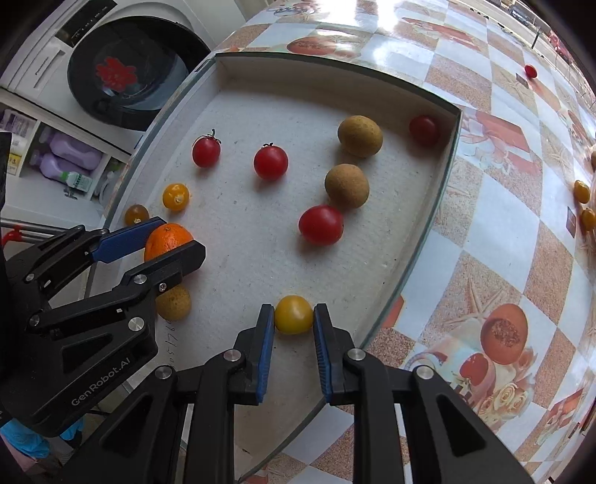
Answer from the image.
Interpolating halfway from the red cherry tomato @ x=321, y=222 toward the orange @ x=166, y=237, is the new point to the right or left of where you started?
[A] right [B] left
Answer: [B] left
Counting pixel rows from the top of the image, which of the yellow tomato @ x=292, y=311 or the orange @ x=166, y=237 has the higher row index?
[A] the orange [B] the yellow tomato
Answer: [B] the yellow tomato
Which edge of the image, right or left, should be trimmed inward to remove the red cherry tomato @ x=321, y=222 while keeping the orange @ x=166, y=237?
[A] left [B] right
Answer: [B] right
